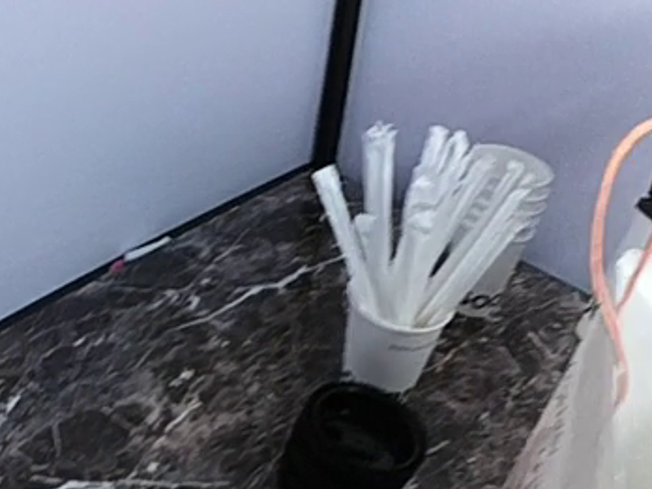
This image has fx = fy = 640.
Operator: What is the depth value of the point at (306,49)? In cm, please.
Robot: The camera is 88.9 cm from the point at (306,49).
Operator: Looking at this photo, what's the depth of the point at (160,334)? In cm, please.
Robot: It's about 60.0 cm away.
Operator: 23 cm — is the point at (392,287) closer than that to the camera?
Robot: Nope
Operator: How much distance separates the camera from the point at (72,250)? In cm, please.
Robot: I'd estimate 65.5 cm.
Operator: Which is nearer in depth, the point at (251,323) or the point at (349,171)?
Robot: The point at (251,323) is closest.
Operator: What's the depth to the point at (379,287)? In cm, please.
Robot: I'd say 50.5 cm.
Operator: In the actual world, the point at (251,323) is how far from the point at (379,287)? In cm, please.
Robot: Looks like 18.1 cm.
